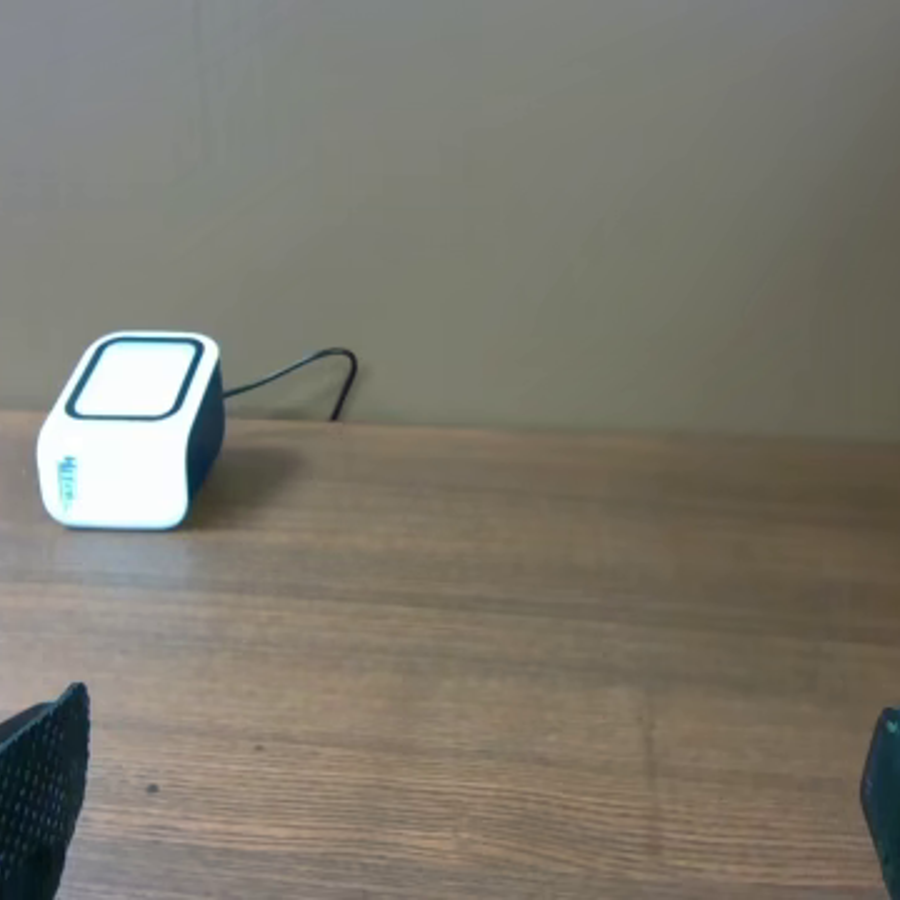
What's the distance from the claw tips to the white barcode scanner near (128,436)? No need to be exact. 43cm
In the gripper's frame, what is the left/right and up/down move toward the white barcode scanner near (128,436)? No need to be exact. left 20cm; down 12cm
